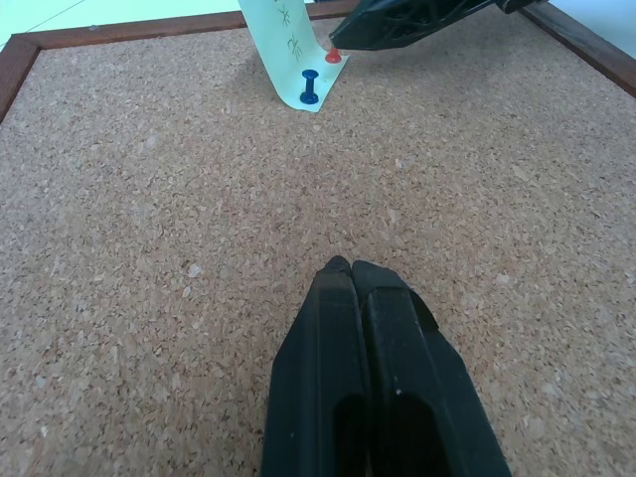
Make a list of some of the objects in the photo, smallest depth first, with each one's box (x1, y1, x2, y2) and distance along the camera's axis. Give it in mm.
- wood-framed cork board: [0, 8, 636, 476]; 121 mm
- light green paper note: [238, 0, 348, 112]; 160 mm
- blue push pin: [300, 70, 319, 104]; 161 mm
- red push pin: [325, 47, 342, 64]; 181 mm

